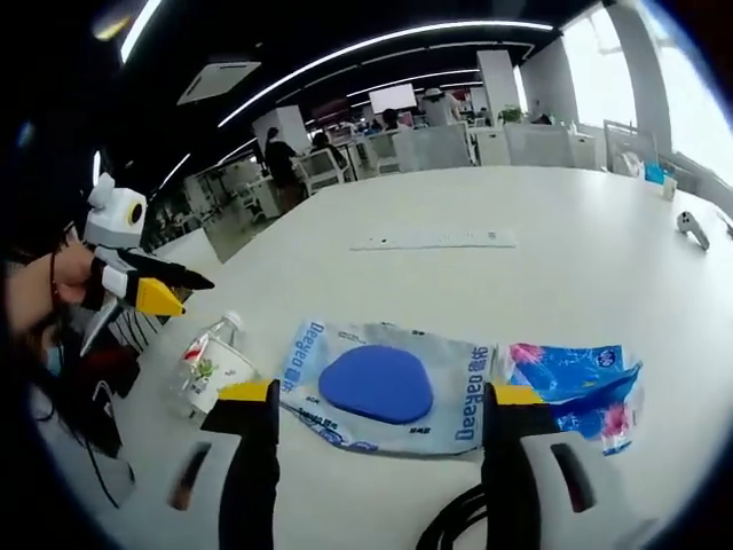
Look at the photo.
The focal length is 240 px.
please estimate depth for the surface at (504, 100) 3338 millimetres
Depth estimate for the surface at (313, 481), please. 144 millimetres
Need depth of the surface at (416, 141) from the camera. 1349 millimetres
What is the true 3D distance from the surface at (536, 149) to the surface at (416, 141)? 756 millimetres
Looking from the camera, how much further away is the surface at (536, 149) than the surface at (352, 325)? 745 millimetres
whats closer to the camera the surface at (202, 214) or the surface at (227, 382) the surface at (227, 382)
Could you work out the distance between the surface at (202, 214) and the surface at (352, 325)? 6035 millimetres
How long would a straight line from the surface at (504, 100) to the surface at (313, 481) be? 5565 millimetres
